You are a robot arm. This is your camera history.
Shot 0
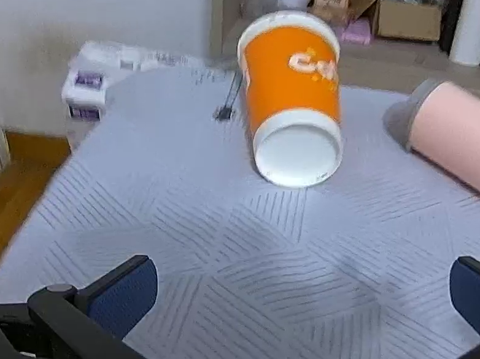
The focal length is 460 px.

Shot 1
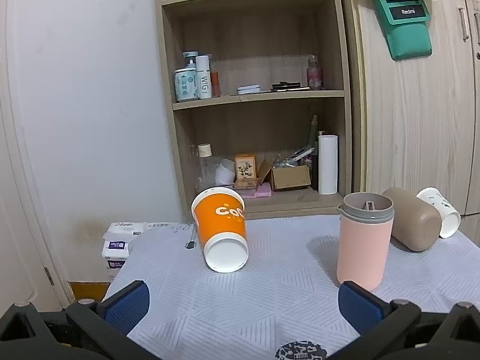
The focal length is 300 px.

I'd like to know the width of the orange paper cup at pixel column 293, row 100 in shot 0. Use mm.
Maybe 71 mm.
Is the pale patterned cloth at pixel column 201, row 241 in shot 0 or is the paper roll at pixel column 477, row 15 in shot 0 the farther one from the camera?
The paper roll sits farther back.
